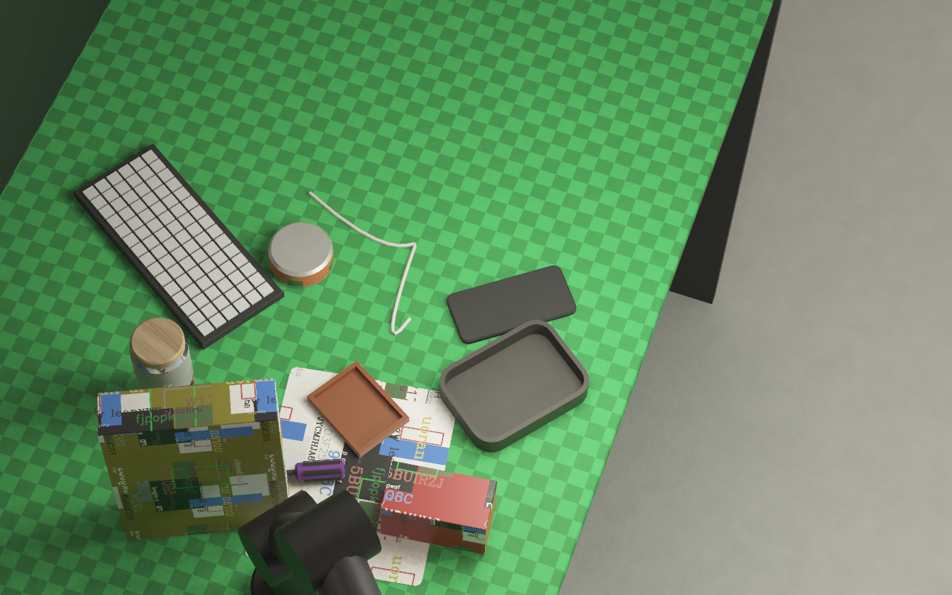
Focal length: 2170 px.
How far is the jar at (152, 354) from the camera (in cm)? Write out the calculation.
Physical size ≈ 7.1 cm
Opposite edges: (131, 359), (188, 348)
Size in pixels = √((188 − 131)² + (359 − 348)²) = 58 px
Depth = focal length × physical size ÷ size in pixels = 2170 × 7.1 ÷ 58 = 265.6 cm
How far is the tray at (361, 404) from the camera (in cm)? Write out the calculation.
Physical size ≈ 8.4 cm
Opposite edges: (335, 429), (381, 387)
Size in pixels = √((381 − 335)² + (429 − 387)²) = 62 px
Depth = focal length × physical size ÷ size in pixels = 2170 × 8.4 ÷ 62 = 294.0 cm
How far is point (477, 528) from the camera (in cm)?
260.9
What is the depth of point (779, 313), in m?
3.877
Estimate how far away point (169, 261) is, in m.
2.856
